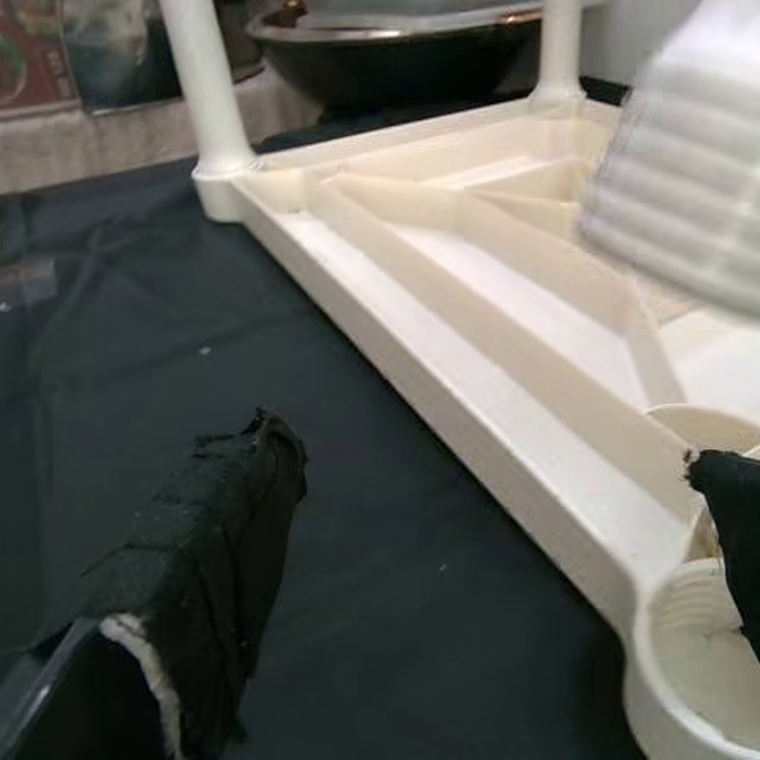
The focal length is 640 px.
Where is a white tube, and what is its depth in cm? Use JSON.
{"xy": [225, 154], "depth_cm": 47.1}
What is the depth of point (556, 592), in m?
0.20
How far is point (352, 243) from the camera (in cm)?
41.8
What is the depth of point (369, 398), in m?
0.29
